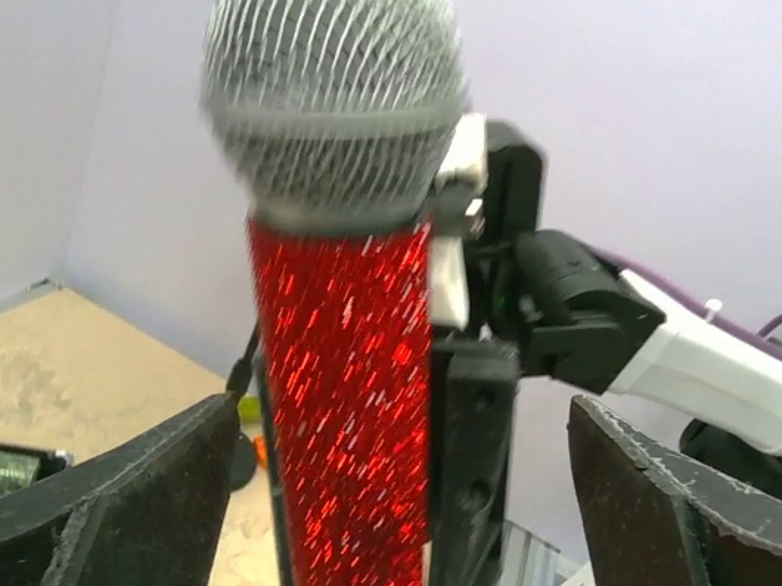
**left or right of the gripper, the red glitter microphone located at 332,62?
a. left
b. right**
a

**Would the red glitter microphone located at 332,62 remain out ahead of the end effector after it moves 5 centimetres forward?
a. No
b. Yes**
a

